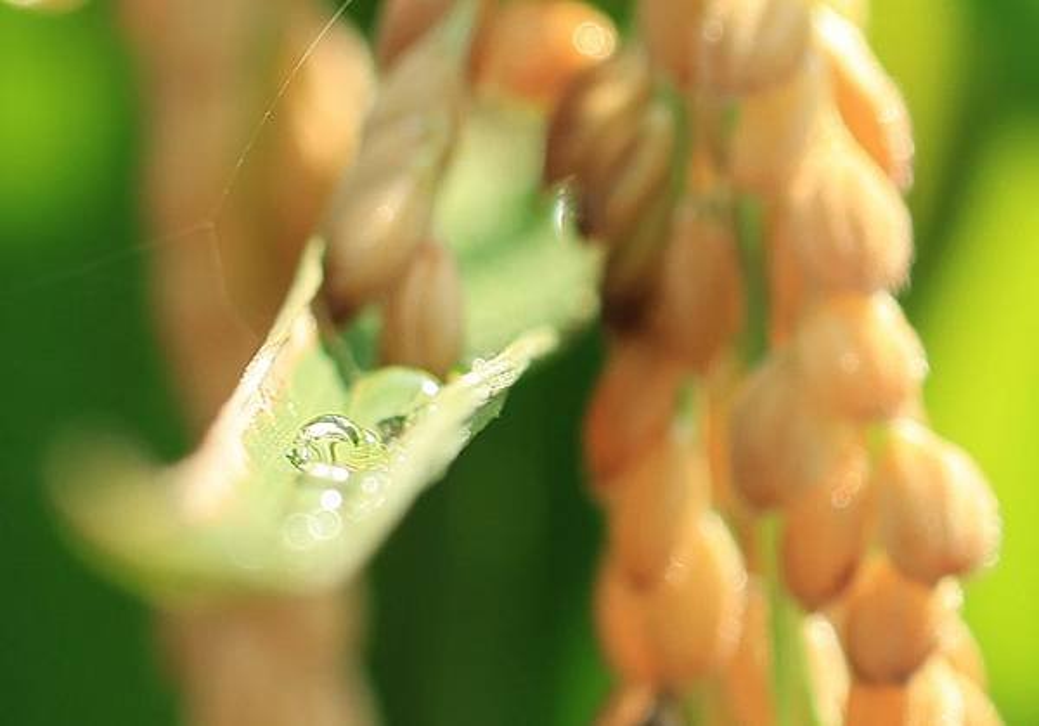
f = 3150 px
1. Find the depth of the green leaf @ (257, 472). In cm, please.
12.2 cm.
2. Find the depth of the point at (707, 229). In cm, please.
12.3 cm.
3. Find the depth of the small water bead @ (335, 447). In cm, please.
11.5 cm.
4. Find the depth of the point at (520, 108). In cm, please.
12.9 cm.
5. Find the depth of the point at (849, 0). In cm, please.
12.8 cm.
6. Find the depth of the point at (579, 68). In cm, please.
12.9 cm.
